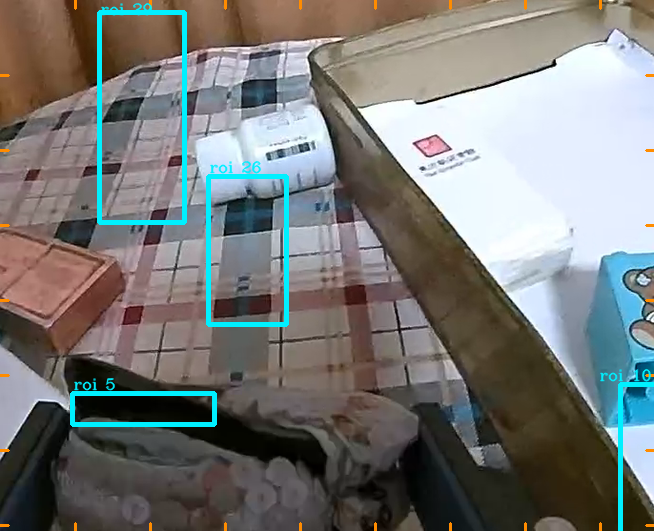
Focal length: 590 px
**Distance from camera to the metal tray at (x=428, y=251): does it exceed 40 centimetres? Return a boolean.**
false

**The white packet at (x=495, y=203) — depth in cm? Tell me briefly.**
Maybe 18.3 centimetres.

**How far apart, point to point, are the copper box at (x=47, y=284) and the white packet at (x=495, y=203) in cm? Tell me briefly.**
About 16.2 centimetres, straight-line.

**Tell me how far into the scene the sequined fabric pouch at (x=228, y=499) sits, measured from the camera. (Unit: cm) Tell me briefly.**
7.7 centimetres.

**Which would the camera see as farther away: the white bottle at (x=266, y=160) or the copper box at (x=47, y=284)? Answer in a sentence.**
The more distant is the white bottle.

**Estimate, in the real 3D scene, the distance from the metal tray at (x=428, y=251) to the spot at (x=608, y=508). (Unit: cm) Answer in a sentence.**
I get 9.2 centimetres.

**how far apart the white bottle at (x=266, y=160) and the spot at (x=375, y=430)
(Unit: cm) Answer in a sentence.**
The distance is about 15.9 centimetres.

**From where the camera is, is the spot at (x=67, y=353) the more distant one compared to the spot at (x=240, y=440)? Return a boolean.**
true

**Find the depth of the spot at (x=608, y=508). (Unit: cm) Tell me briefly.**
Maybe 10.2 centimetres.

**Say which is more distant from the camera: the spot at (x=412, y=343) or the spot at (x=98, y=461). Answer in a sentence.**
The spot at (x=412, y=343) sits farther back.

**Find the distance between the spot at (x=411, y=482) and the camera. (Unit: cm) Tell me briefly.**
10.4 centimetres, roughly.

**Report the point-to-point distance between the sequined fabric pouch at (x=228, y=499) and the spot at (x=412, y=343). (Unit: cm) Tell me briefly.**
Straight line: 12.1 centimetres.

